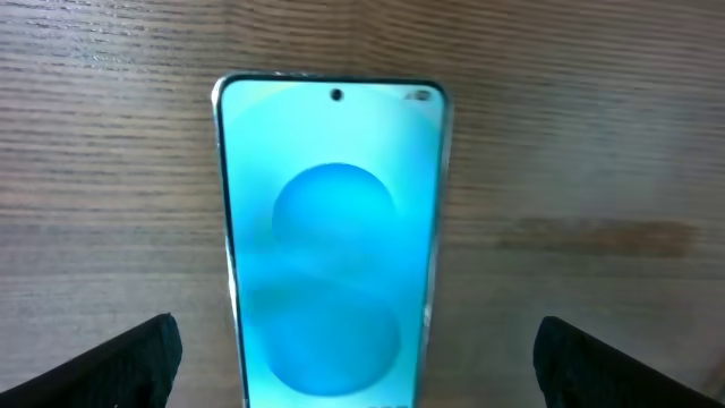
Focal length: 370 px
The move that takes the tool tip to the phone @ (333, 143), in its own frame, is 0.8 cm to the left, 3.9 cm up and 3.9 cm forward.
